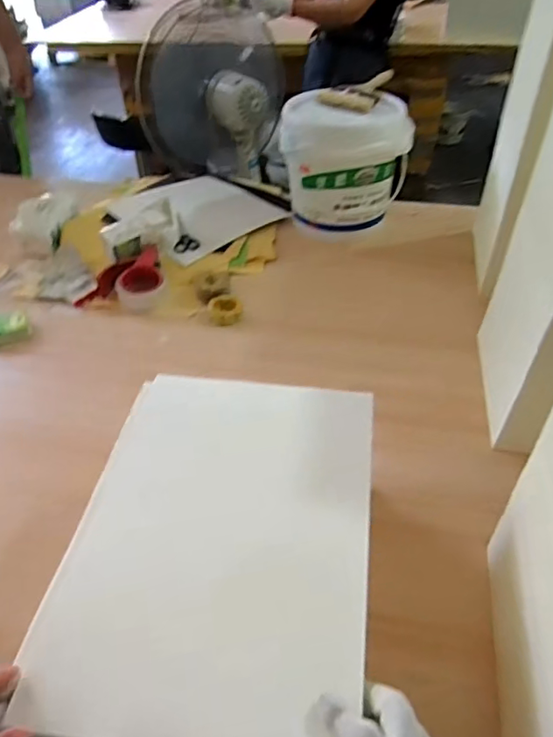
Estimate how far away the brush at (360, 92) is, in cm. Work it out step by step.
Edges: (318, 99), (393, 74)
Physical size across the view ~ 17.3 cm
Size in pixels = sqrt((393 - 318)**2 + (99 - 74)**2) = 79 px
Focal length ~ 540 px
Depth = focal length * physical size / size in pixels = 540 * 17.3 / 79 = 118.3 cm
